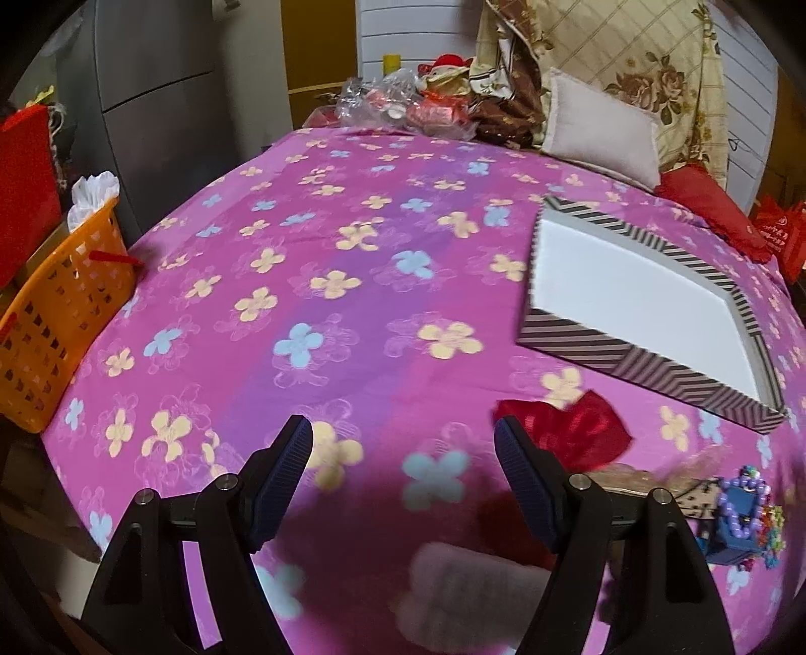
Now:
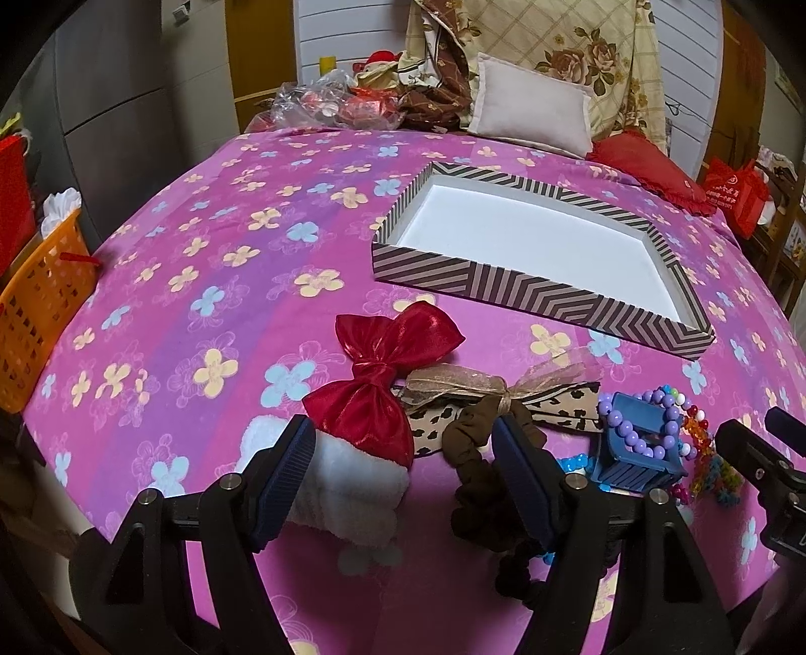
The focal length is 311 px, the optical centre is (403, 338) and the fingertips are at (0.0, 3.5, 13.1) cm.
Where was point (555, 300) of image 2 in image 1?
[685, 385]
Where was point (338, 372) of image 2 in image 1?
[496, 467]
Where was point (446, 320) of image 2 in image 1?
[615, 417]
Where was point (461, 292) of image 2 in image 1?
[607, 370]
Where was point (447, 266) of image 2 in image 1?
[605, 345]
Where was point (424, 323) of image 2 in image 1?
[598, 421]
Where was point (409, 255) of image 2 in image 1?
[570, 328]
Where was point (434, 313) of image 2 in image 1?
[605, 407]
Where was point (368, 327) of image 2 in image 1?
[535, 417]
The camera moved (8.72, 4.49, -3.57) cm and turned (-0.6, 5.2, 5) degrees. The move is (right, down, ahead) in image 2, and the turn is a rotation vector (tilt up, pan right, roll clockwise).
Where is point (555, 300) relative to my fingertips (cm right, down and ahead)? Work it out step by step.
Match in image 1: (685, 385)
Lens distortion: too large to triangulate
Depth ≈ 21.6 cm
Right of the camera ≈ 11.6 cm
Down from the camera ≈ -2.9 cm
Offset = (right, down, depth) − fingertips = (11.6, -2.9, 21.6) − (0.0, 3.5, 13.1) = (11.6, -6.4, 8.5) cm
Would closing now pinch that exact spot? no
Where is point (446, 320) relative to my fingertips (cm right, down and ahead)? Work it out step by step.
Match in image 1: (615, 417)
Lens distortion: too large to triangulate
Depth ≈ 19.6 cm
Right of the camera = (x − centre x) × depth ÷ focal length = (446 − 403) × 19.6 ÷ 311 = 2.7 cm
Down from the camera = (y − centre y) × depth ÷ focal length = (320 − 338) × 19.6 ÷ 311 = -1.1 cm
Offset = (right, down, depth) − fingertips = (2.7, -1.1, 19.6) − (0.0, 3.5, 13.1) = (2.7, -4.6, 6.5) cm
Would closing now pinch that exact spot? no
